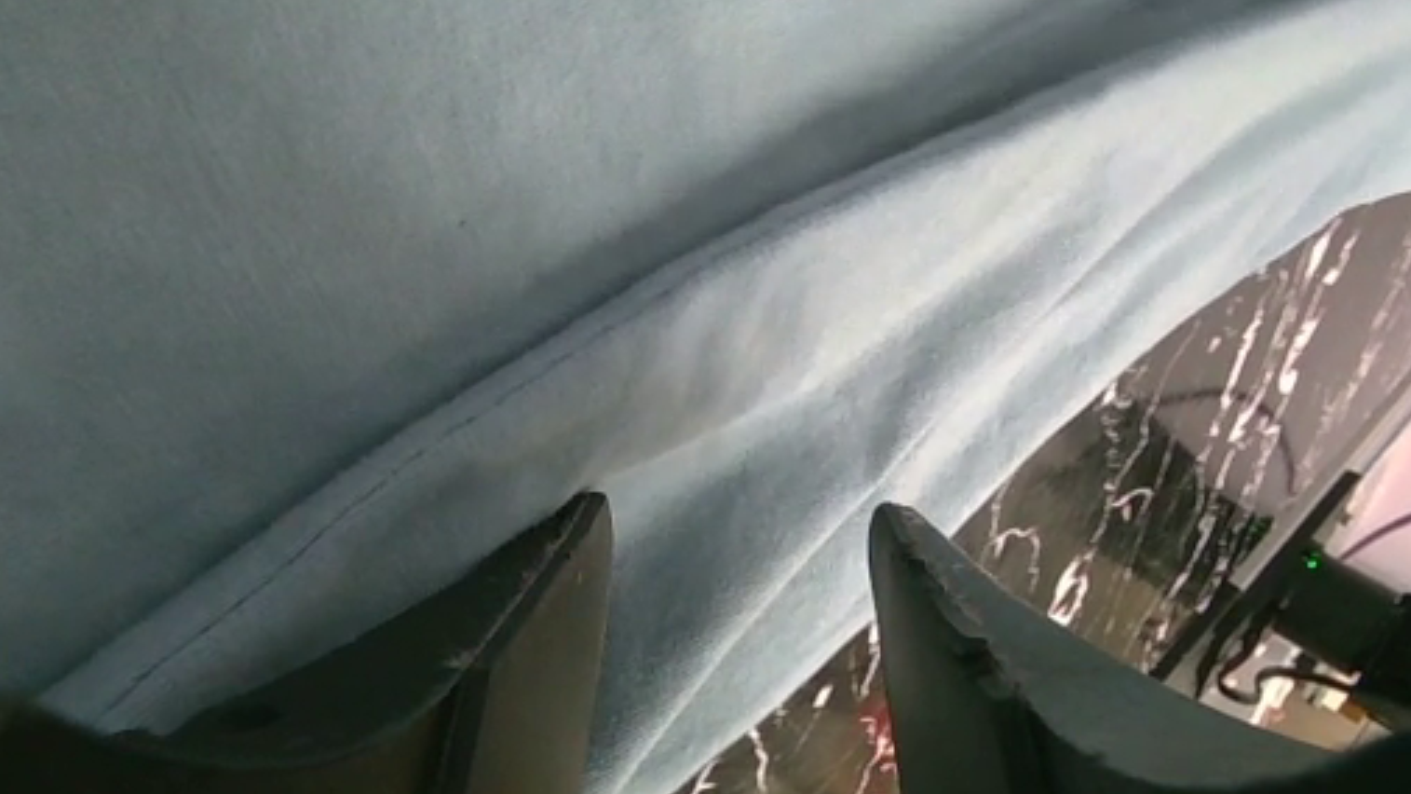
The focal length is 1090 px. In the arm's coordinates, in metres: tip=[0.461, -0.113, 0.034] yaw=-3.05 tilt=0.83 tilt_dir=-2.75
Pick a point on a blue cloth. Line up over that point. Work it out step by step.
Blue cloth: at (414, 121)
Going straight down, the gripper lands at: (666, 475)
Gap right in the image ≈ -0.026 m
Gap up in the image ≈ 0.062 m
Image right, in the arm's axes = (cos(yaw), sin(yaw)) = (cos(-3.05), sin(-3.05)) = (-0.996, -0.091)
Image up, in the arm's axes = (-sin(yaw), cos(yaw)) = (0.091, -0.996)
Move = gap right × image right + gap up × image up = -0.026 × (-0.996, -0.091) + 0.062 × (0.091, -0.996) = (0.032, -0.059) m
Goal = tip + move = (0.461, -0.113) + (0.032, -0.059) = (0.493, -0.172) m
Length of the move = √(0.032² + (-0.059)²) = 0.067 m
Lined up before the move (within 0.02 m)? 0.067 ≥ 0.02, so no
